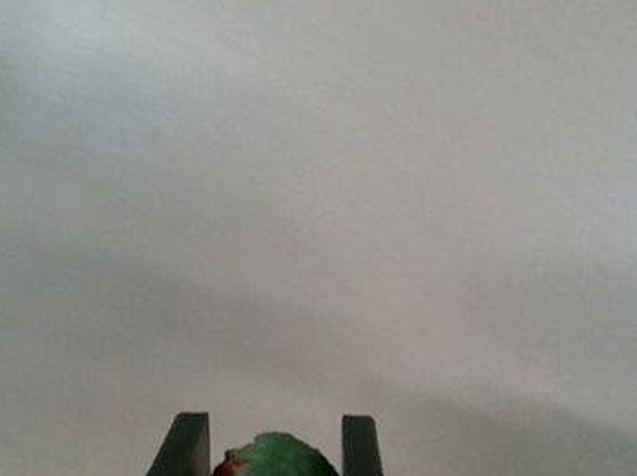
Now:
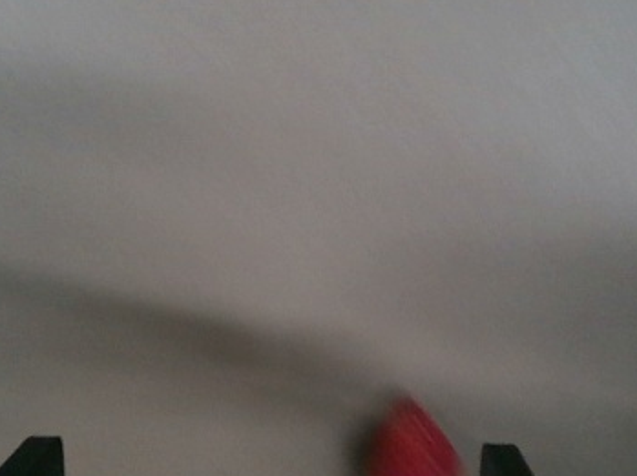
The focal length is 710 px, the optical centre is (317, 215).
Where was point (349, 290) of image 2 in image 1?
out of view
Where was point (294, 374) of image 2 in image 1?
out of view
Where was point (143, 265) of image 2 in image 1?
out of view
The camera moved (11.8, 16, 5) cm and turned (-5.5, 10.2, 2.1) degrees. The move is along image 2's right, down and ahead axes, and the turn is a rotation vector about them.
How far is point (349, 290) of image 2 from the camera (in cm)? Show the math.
In image 1: out of view, so can't triangulate
Estimated depth ~ 23.0 cm
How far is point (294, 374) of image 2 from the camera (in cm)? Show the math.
In image 1: out of view, so can't triangulate
Estimated depth ~ 23.4 cm
